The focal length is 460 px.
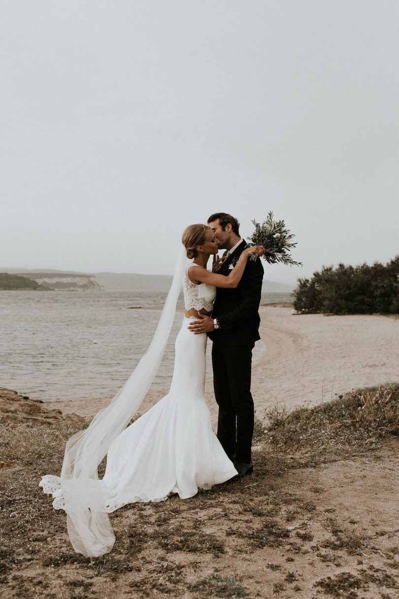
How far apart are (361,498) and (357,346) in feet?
55.0

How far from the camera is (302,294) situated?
4188cm

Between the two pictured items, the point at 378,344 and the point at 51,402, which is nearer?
the point at 51,402

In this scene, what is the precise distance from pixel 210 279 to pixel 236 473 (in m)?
1.86

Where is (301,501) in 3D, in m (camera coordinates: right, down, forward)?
(0.89, 1.77, 4.04)

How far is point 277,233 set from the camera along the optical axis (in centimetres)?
478

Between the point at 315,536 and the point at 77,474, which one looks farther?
the point at 77,474

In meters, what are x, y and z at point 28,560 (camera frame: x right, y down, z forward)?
(-1.11, 1.69, 2.98)

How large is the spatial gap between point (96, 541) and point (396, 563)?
1969 mm

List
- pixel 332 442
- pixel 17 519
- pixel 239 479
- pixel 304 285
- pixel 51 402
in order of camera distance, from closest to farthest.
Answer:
pixel 17 519, pixel 239 479, pixel 332 442, pixel 51 402, pixel 304 285

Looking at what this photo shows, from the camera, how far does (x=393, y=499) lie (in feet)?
13.6

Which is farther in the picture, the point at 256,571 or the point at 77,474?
the point at 77,474

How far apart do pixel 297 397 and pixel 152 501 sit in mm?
7302

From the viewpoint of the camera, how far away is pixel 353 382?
12.0 meters

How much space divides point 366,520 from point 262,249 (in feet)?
8.26

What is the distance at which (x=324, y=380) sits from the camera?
41.9 feet

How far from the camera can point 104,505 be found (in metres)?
3.93

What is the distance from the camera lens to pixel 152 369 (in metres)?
4.88

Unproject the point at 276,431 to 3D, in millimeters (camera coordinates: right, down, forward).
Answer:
(1127, 1934, 6785)

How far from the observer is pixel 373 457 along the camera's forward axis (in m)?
5.42

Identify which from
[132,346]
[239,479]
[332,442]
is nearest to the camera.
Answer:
[239,479]

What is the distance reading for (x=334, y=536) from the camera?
3.31 meters

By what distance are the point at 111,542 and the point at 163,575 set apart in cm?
55
